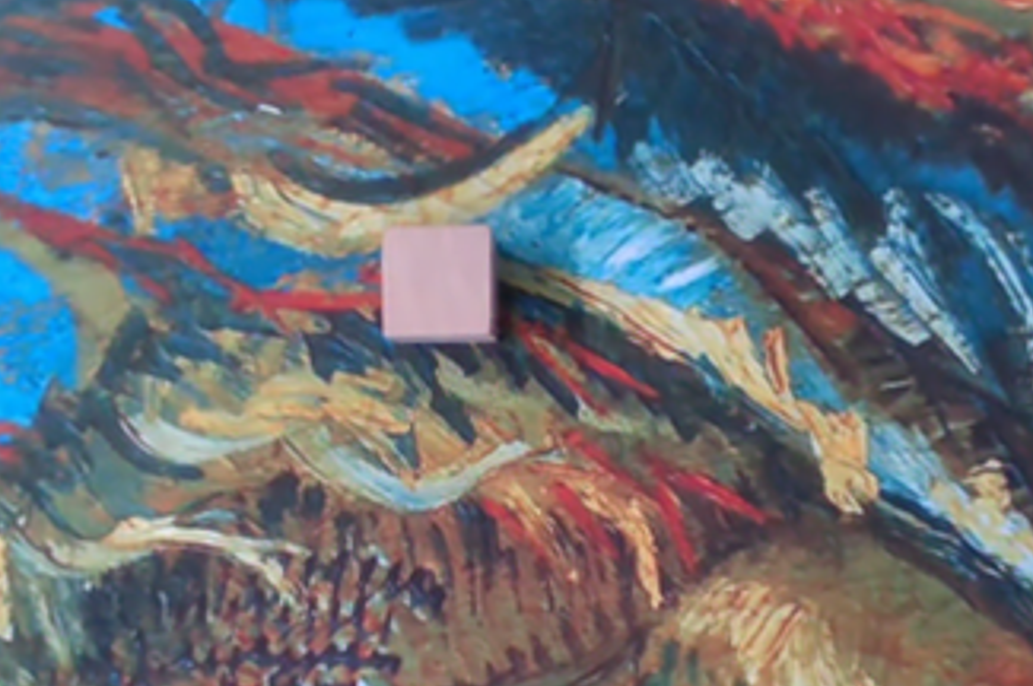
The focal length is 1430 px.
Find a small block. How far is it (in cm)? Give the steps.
Position in the image: (437, 255)
Edge pixels: (438, 227), (438, 341)
Span in the image = 341 - 227 = 114 px
Actual span: about 3.1 cm
Depth = focal length * actual span / span in the image = 1430 * 3.1 / 114 = 38.9 cm
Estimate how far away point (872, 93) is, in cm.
40.8
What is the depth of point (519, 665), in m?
0.410
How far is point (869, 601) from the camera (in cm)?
40.7
